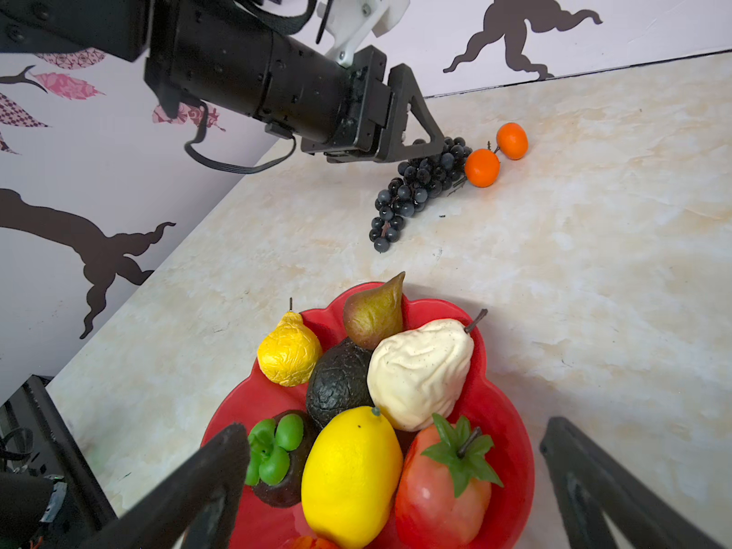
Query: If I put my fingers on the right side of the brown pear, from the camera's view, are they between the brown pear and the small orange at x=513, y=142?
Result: Yes
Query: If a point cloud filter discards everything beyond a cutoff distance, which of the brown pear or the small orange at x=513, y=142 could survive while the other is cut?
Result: The brown pear
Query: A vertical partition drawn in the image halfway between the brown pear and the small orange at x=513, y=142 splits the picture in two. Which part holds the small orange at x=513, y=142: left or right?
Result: Right
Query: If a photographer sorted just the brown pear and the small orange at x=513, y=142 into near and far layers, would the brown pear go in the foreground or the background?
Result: The foreground
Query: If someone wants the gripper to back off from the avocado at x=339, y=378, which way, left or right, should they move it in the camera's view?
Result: Right
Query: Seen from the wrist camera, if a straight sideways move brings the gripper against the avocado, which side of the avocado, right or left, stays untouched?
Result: Left
